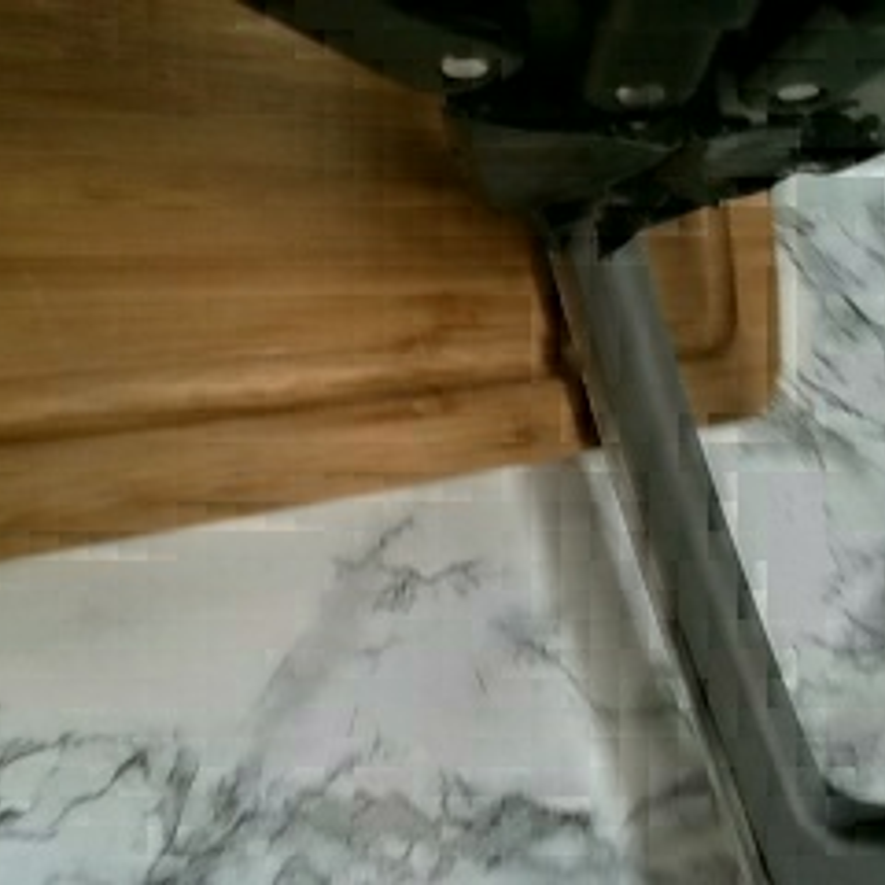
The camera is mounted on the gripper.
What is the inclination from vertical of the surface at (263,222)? 88°
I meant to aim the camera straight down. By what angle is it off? 40°
